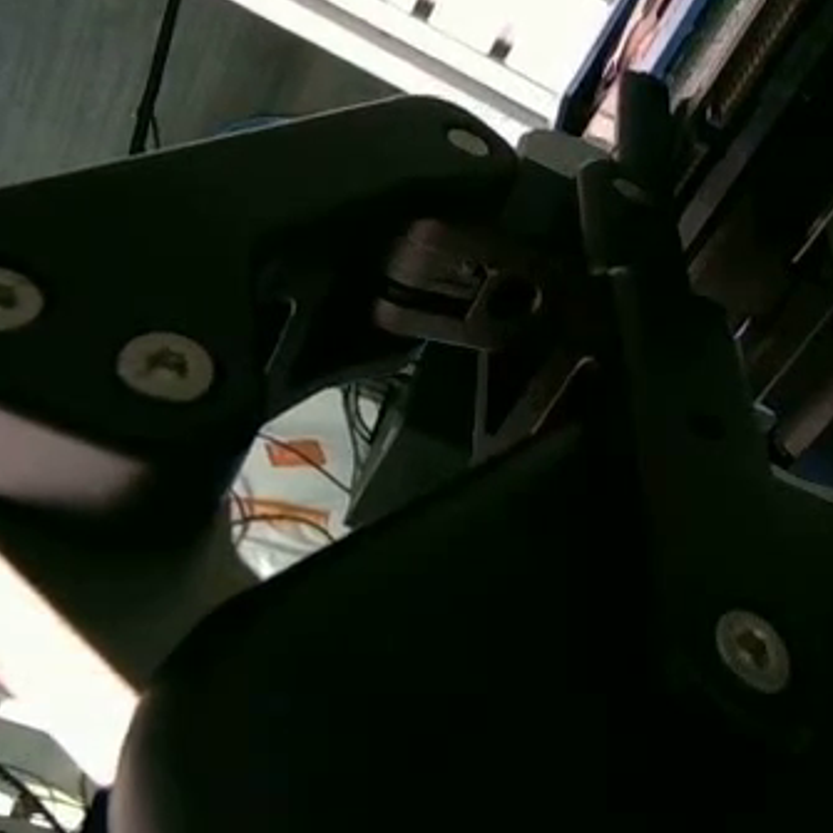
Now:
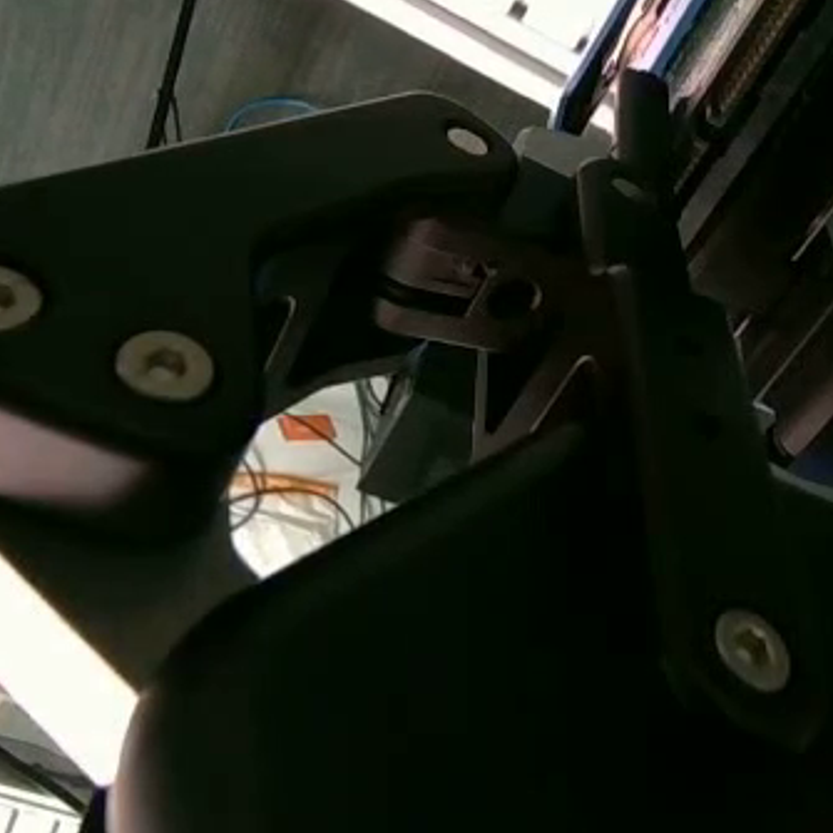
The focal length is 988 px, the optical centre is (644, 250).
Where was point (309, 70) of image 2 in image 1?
[295, 87]
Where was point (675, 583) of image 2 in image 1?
on the gripper
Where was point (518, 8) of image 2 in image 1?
[500, 48]
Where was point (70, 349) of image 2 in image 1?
on the gripper
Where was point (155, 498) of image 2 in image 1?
on the gripper
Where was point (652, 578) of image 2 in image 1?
on the gripper
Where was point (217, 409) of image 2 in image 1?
on the gripper
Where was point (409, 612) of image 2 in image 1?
on the gripper
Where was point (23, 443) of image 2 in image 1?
on the gripper
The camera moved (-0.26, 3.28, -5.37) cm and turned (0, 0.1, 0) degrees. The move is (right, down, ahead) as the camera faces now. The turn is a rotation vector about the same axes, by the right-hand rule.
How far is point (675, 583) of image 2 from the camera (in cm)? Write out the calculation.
Match in image 1: it moves with the camera, so can't triangulate
Depth by eye ≈ 7.3 cm
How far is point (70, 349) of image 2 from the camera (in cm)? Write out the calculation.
Match in image 1: it moves with the camera, so can't triangulate
Depth by eye ≈ 7.0 cm
